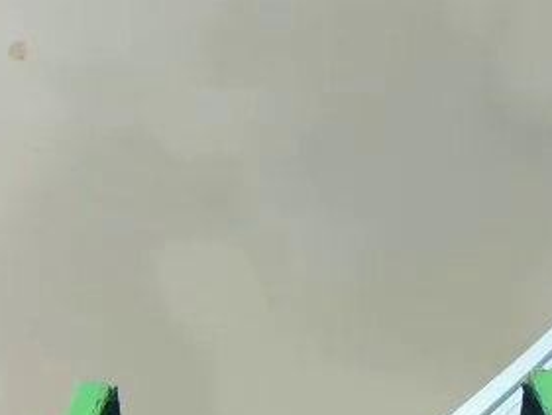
pixel (81, 256) depth (from camera) (inches):
23.6
pixel (313, 118) z distance from camera (inches):
24.5
Euclidean pixel (81, 256)–pixel (146, 183) (inches):
3.3
pixel (177, 54) camera range (inches):
25.0
pixel (75, 215) z-depth (inches):
23.9
pixel (146, 183) range from camera (inches):
24.1
